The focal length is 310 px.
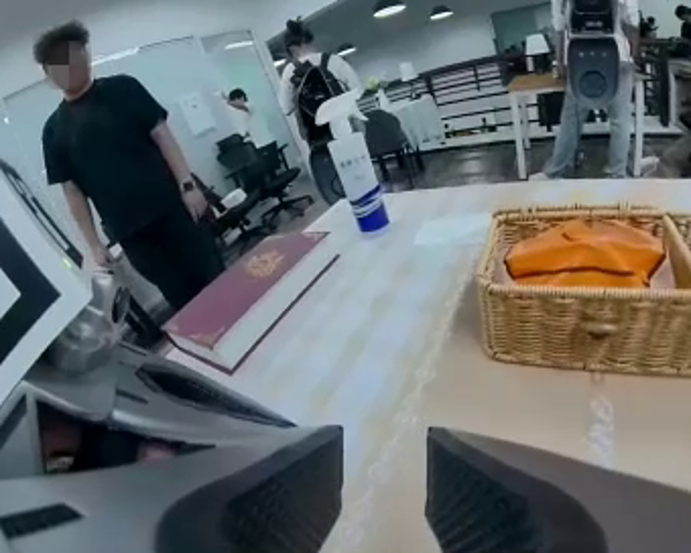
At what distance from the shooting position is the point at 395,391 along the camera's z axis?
27.6cm

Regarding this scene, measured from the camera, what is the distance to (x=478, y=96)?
10.002 feet

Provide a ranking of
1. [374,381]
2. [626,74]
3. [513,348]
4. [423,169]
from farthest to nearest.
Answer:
[423,169] → [626,74] → [374,381] → [513,348]

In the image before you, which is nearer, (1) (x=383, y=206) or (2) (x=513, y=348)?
(2) (x=513, y=348)

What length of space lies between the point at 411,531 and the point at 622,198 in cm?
55.5

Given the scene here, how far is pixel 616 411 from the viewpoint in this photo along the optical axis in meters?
0.170

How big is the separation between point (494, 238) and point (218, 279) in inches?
17.79

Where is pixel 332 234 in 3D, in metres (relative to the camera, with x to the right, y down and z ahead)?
(-0.028, -0.087, 0.638)

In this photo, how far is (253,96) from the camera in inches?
149.51

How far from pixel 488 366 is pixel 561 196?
1.246ft

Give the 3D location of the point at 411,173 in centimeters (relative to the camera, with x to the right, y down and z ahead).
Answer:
(69.0, -110.7, 313.5)

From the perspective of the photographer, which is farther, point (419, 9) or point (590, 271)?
point (419, 9)

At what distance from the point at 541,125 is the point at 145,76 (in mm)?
4248

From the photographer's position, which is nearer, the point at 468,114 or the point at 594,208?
the point at 594,208

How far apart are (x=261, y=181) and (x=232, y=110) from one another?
111.4cm

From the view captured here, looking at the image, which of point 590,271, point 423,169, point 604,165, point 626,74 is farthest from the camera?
point 423,169

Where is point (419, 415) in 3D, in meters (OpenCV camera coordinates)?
(0.062, 0.121, 0.246)

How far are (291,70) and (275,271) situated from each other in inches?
69.06

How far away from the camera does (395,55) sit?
3.982 m

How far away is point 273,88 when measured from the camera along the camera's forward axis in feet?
13.008

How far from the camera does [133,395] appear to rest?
4.63 inches

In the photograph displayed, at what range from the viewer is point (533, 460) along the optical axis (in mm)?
68

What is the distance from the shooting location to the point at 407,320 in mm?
351
